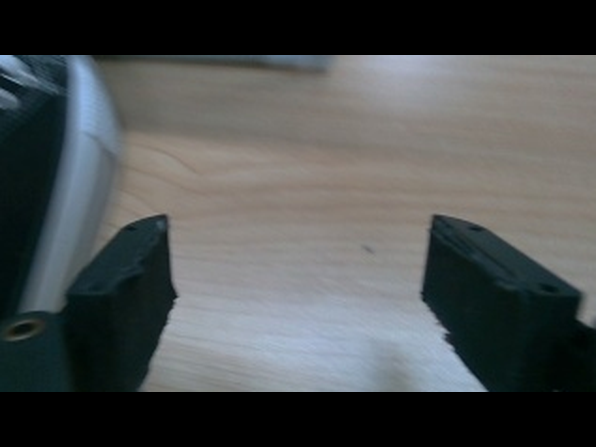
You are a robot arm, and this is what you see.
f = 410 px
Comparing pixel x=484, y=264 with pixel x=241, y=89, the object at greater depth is pixel x=241, y=89.
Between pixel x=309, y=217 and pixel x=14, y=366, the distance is 0.119 metres.
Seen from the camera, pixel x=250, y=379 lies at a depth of 0.128 metres.
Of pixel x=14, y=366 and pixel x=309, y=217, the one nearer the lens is pixel x=14, y=366.
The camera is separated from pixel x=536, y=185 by 0.166 metres.
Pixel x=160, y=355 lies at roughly 0.132 metres from the camera.
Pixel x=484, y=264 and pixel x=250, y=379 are 0.081 metres apart.
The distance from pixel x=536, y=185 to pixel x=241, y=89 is 0.138 metres.
